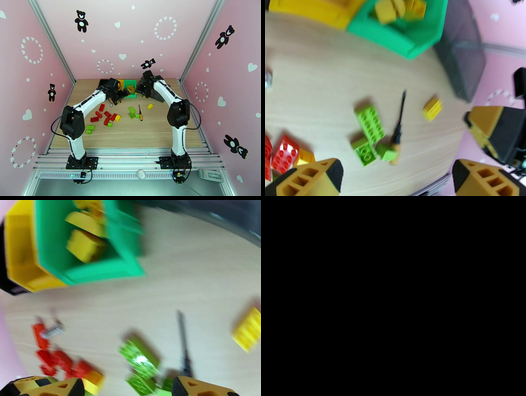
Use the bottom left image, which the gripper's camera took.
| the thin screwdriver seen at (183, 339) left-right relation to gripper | right |
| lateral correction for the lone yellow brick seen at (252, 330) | right |
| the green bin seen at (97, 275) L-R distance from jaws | left: 3.7cm |
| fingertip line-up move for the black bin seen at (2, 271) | left: 31.6cm and up: 2.1cm |
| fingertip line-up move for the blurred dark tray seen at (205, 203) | right: 6.5cm and up: 11.5cm |
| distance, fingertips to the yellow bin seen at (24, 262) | 29.7cm |
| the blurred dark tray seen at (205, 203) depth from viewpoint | 10.2cm |
